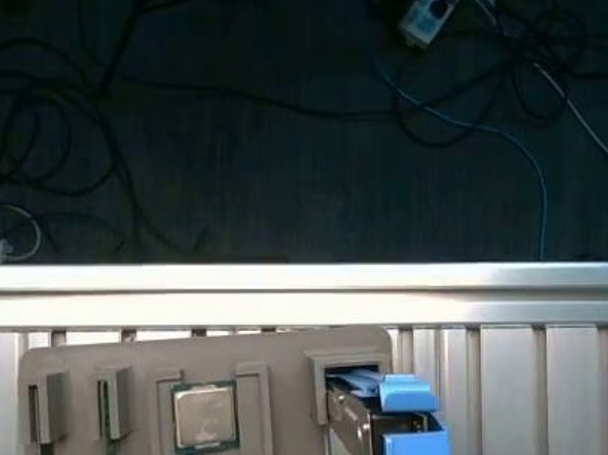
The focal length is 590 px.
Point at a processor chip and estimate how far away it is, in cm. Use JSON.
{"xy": [205, 406], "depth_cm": 32.1}
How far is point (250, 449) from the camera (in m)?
0.32
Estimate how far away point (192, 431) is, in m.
0.32
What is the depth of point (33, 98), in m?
1.15
